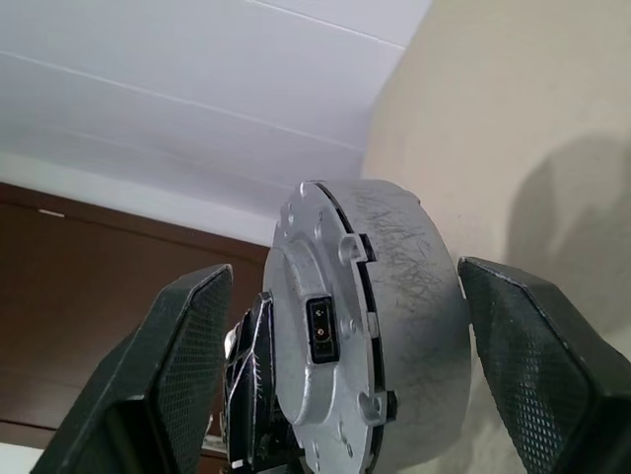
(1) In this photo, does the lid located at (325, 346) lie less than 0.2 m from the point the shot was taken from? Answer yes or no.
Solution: Yes.
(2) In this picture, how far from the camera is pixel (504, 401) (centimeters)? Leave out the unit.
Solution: 8
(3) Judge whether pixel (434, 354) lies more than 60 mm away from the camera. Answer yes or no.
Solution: Yes.
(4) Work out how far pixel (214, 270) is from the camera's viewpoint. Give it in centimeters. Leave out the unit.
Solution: 9
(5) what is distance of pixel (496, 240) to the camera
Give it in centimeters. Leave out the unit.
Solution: 26
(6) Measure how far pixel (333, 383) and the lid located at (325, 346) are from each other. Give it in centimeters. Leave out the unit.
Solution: 1
